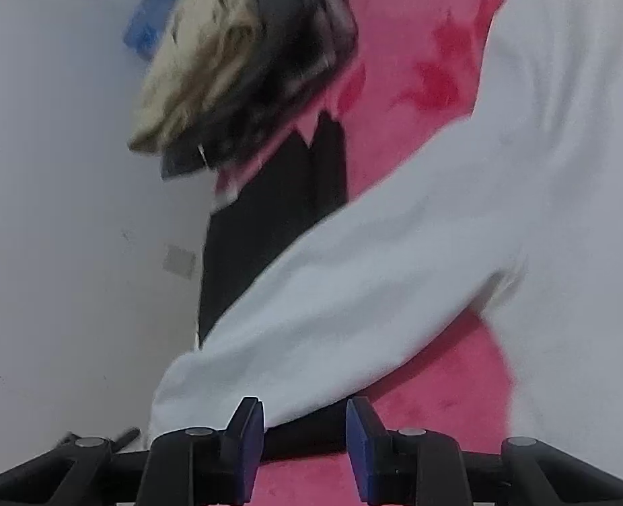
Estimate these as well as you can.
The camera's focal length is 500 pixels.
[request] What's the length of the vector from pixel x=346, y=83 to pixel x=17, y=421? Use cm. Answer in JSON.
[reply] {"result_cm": 102.5}
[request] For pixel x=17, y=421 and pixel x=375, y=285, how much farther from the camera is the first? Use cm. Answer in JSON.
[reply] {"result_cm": 68.3}
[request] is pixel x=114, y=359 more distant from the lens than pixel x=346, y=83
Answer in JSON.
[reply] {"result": true}
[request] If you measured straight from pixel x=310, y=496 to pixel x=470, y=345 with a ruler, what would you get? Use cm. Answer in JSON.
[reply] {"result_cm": 13.9}
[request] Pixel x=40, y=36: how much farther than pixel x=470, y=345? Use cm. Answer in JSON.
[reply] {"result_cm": 108.2}
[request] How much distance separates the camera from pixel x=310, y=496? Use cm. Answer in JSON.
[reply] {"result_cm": 27.9}
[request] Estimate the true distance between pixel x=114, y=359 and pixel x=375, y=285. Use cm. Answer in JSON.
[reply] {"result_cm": 103.2}
